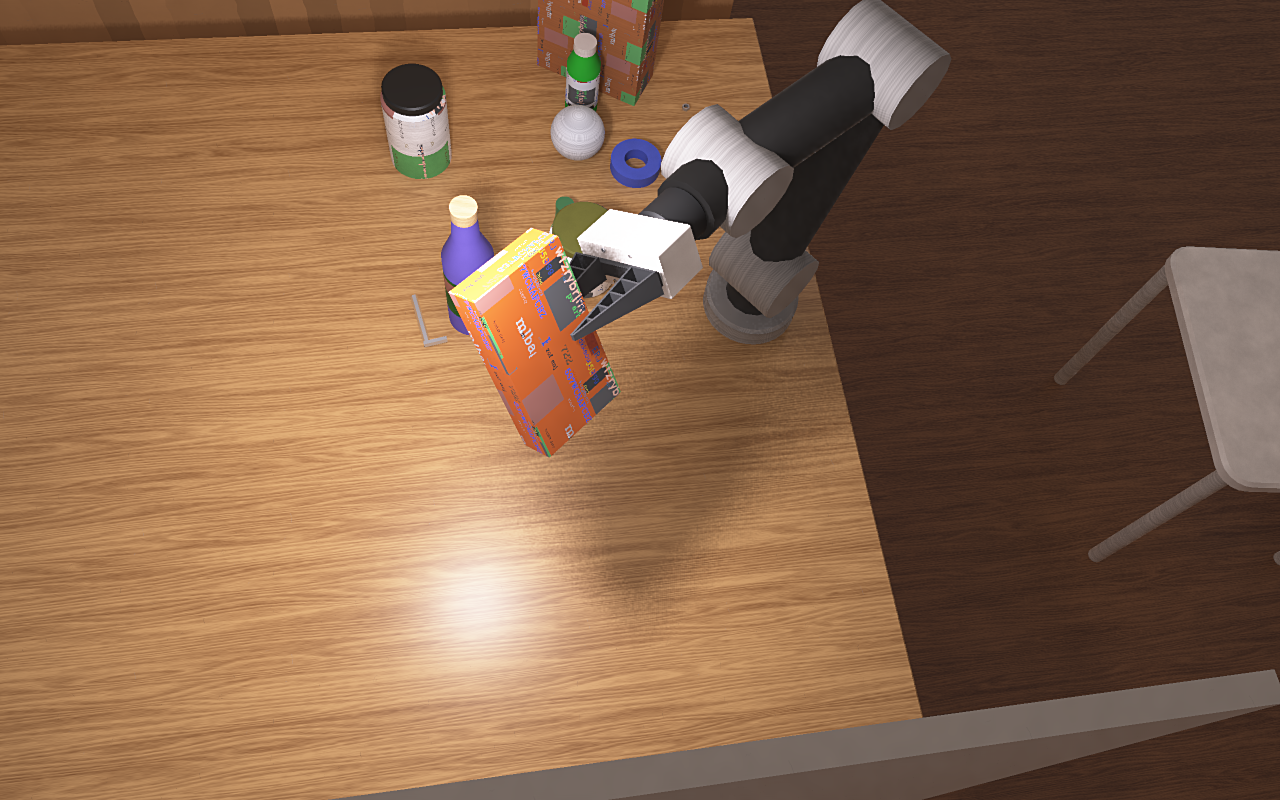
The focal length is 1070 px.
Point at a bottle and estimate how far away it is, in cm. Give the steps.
Location: (583, 72)
Endpoints: (580, 104), (586, 33)
Size in pixels = √((586 - 580)² + (104 - 33)²) = 71 px
Actual size ≈ 9.8 cm
Distance from the camera = focal length · actual size / size in pixels = 1070 · 9.8 / 71 = 147.7 cm
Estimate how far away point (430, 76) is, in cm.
132.5
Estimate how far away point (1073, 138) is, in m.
2.512
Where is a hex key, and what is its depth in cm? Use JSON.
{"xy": [423, 326], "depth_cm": 132.6}
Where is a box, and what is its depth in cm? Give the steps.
Location: (536, 340)
Endpoints: (487, 369), (581, 321)
Size in pixels = √((581 - 487)² + (369 - 321)²) = 106 px
Actual size ≈ 9.4 cm
Distance from the camera = focal length · actual size / size in pixels = 1070 · 9.4 / 106 = 94.9 cm
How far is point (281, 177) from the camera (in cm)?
140.8
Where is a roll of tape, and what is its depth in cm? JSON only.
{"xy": [635, 174], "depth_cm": 144.2}
